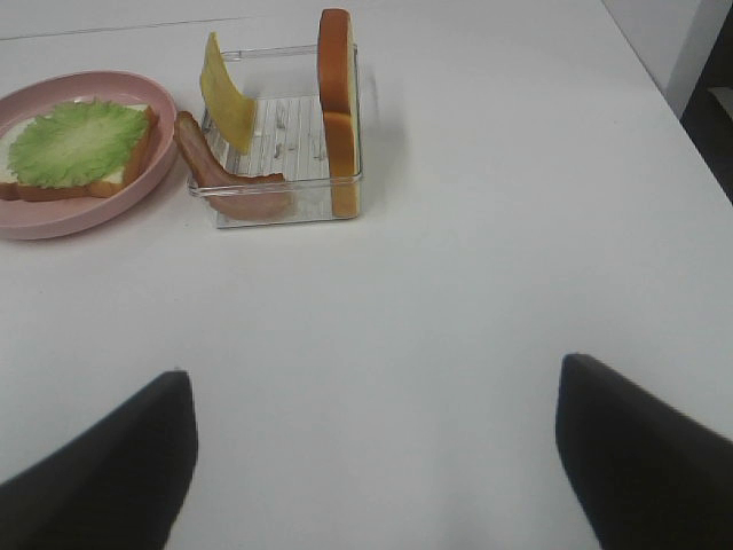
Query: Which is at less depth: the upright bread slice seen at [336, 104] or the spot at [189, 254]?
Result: That's the upright bread slice seen at [336, 104].
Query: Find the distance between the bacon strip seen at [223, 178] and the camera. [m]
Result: Looks like 0.430 metres.
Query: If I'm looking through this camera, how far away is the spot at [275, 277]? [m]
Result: Maybe 0.426 metres.
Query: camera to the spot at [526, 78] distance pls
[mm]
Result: Estimated at 565 millimetres.
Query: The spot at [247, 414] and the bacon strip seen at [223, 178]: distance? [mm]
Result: Roughly 176 millimetres in a straight line.
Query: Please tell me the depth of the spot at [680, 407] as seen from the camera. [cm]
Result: Approximately 34.3 centimetres.
